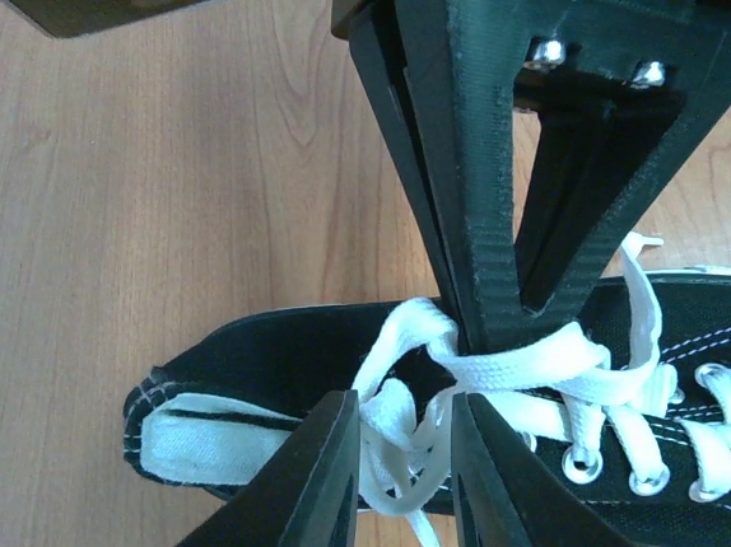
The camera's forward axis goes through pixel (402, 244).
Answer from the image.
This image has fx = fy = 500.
in camera coordinates (x right, y up, z backward), what is the position of the metal eyelet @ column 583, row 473? use cm.

(4.3, -5.5, -11.8)

If the gripper had to move its fingertip point to the shoe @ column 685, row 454, what x, y, z displacement in cm along the camera axes (x right, y up, z backward) would that be?

(6.8, -1.6, -2.4)

